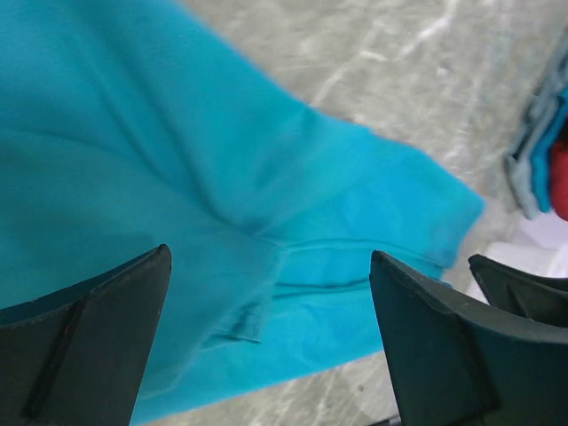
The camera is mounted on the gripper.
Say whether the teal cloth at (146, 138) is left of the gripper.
yes
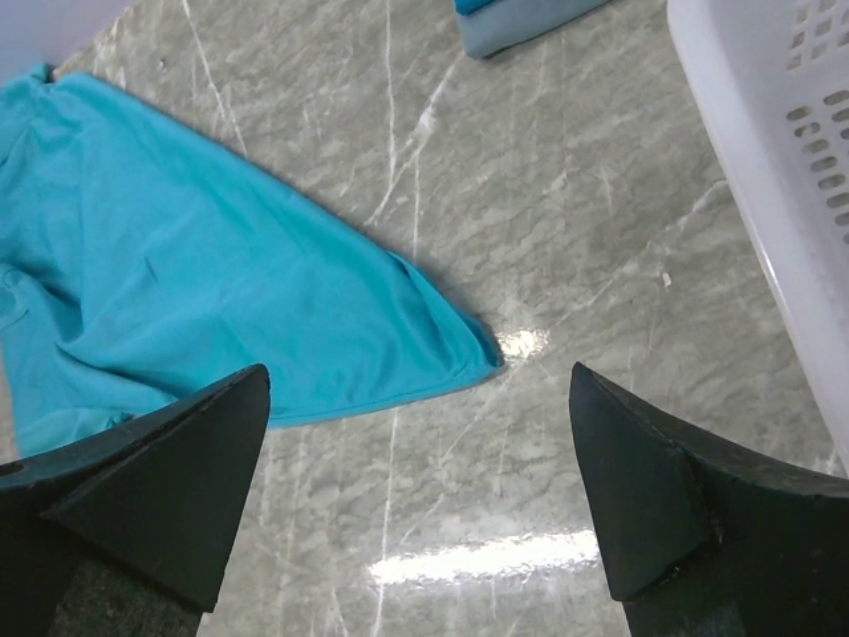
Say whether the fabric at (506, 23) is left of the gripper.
no
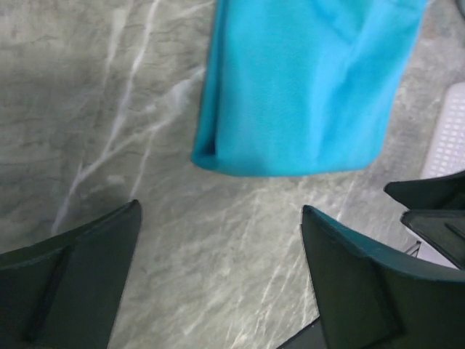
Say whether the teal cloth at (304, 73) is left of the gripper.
no
